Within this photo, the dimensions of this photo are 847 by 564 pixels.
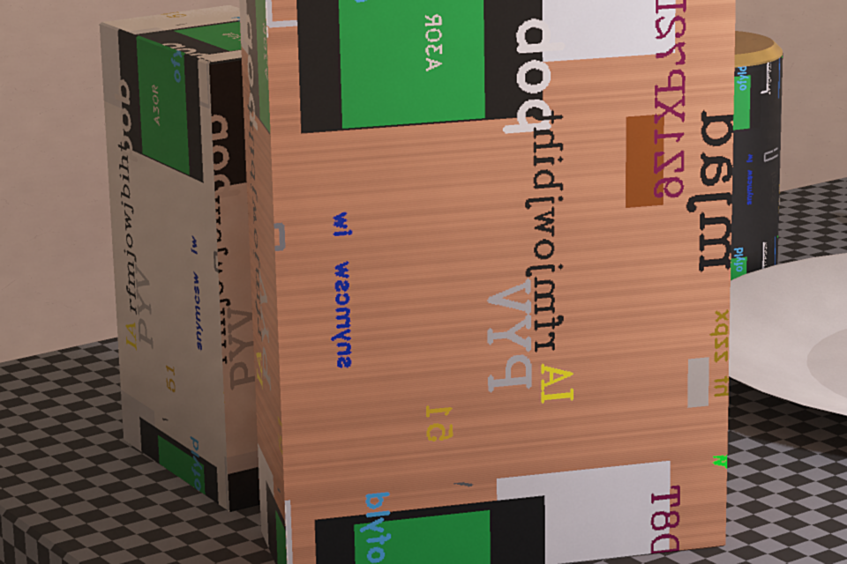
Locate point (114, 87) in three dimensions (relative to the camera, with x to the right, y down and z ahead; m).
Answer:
(-0.120, -0.075, 0.969)

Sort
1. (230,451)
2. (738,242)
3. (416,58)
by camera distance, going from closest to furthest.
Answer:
1. (416,58)
2. (230,451)
3. (738,242)

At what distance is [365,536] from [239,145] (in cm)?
15.1

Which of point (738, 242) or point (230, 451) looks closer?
point (230, 451)

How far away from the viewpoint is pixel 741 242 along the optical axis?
1161 mm

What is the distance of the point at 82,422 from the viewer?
1.045 m

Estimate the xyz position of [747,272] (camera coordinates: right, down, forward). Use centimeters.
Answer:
(15.1, -0.4, 116.7)

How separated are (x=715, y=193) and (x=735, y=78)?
279 mm

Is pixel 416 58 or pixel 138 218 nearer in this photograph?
pixel 416 58

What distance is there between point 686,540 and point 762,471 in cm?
8.5

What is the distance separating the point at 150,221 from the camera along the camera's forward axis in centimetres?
96.2

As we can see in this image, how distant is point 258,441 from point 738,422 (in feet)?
0.730

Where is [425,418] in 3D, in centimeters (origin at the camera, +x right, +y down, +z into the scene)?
(0.1, 4.7, 86.7)

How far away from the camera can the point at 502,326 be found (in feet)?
2.833

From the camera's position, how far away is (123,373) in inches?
39.77

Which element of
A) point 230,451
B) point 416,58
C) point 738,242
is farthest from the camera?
point 738,242

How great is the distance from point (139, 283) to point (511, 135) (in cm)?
20.3

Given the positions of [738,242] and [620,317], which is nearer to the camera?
[620,317]

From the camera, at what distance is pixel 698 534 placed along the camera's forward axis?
904mm

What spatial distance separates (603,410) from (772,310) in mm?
268

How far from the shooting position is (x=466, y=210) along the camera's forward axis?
2.783 ft

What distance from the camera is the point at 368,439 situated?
864 millimetres

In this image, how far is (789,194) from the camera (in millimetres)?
1365
